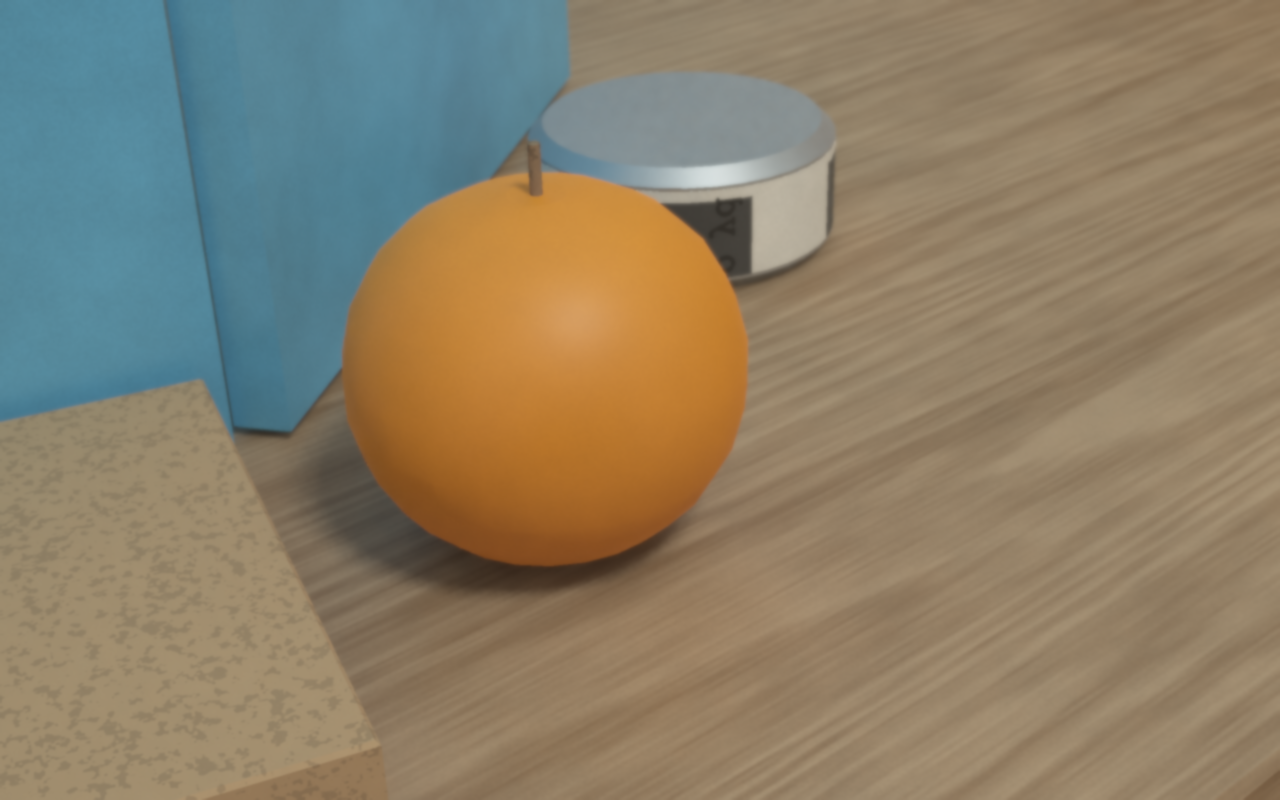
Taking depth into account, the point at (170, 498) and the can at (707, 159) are 7 in apart.
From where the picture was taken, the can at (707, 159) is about 18 in away.
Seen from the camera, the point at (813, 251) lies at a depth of 18 in.
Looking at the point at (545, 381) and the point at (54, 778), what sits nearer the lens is the point at (54, 778).
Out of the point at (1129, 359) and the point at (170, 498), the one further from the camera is the point at (1129, 359).
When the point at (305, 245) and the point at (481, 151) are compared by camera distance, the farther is the point at (481, 151).
